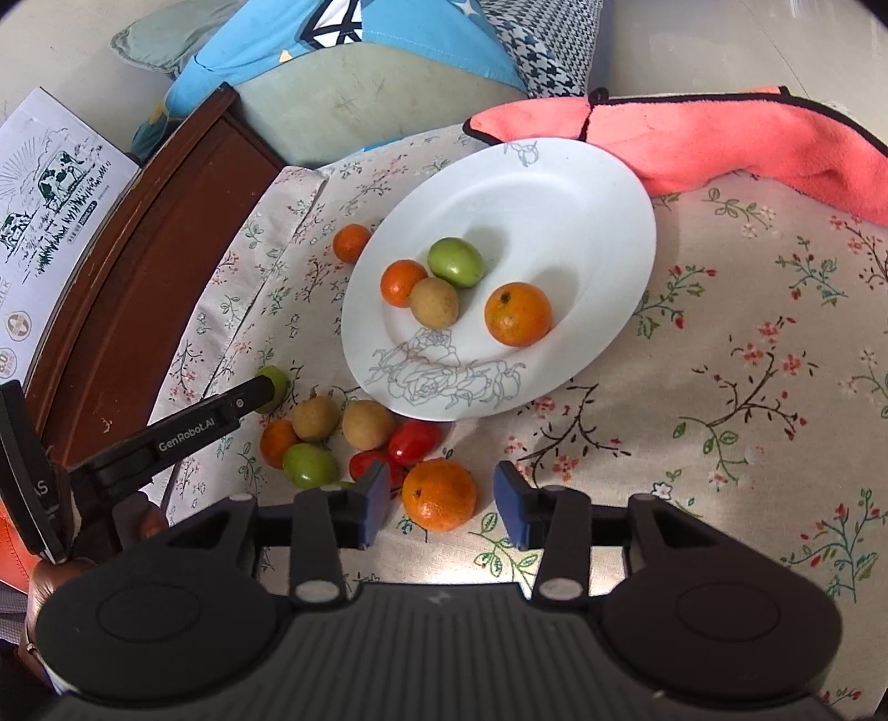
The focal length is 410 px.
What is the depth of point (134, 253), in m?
0.324
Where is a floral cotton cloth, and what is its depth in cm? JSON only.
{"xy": [738, 399], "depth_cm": 14.1}
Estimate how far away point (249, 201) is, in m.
0.433
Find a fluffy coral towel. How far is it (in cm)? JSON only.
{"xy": [676, 141], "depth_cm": 18.0}
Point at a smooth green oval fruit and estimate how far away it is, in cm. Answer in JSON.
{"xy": [454, 259], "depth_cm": 21.9}
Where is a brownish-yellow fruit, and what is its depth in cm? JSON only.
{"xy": [368, 424], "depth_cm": 21.0}
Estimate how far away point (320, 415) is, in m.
0.241
